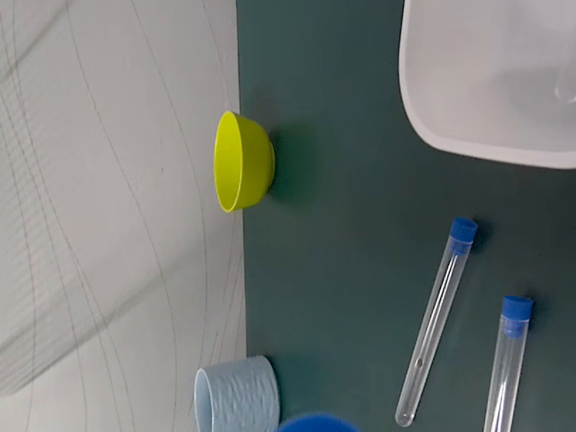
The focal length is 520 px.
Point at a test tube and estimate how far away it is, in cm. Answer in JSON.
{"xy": [459, 240], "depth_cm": 33.0}
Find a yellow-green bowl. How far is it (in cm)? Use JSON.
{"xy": [244, 150], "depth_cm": 58.9}
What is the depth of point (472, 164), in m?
0.33
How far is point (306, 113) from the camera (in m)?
0.54
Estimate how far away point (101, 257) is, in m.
0.69
